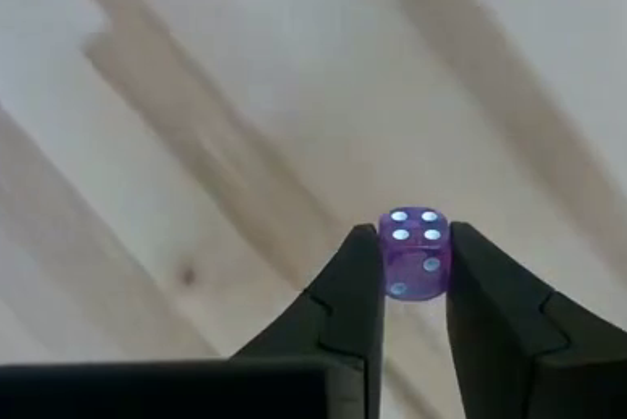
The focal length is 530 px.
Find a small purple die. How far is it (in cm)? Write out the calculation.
Pixel: (414, 254)
Endpoints: (414, 207), (414, 301)
Size in pixels = 301 - 207 = 94 px
Physical size ~ 1.8 cm
Distance = focal length * physical size / size in pixels = 530 * 1.8 / 94 = 10.1 cm
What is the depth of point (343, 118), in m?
0.157
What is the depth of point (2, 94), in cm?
15.8
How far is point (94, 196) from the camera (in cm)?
16.2
